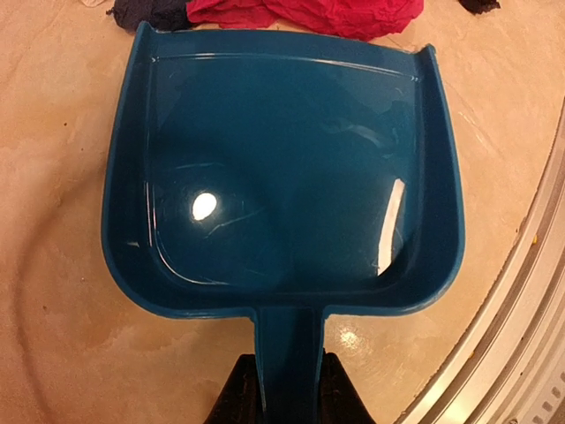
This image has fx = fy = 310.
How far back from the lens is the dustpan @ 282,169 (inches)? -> ~4.2 in.
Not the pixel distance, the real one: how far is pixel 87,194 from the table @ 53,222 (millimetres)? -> ~21 mm.
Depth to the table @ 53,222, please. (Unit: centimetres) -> ~10.4 cm.
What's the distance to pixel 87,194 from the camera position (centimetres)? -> ~10.7 cm.
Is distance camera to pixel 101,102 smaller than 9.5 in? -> Yes.
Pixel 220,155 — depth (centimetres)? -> ~10.6 cm.
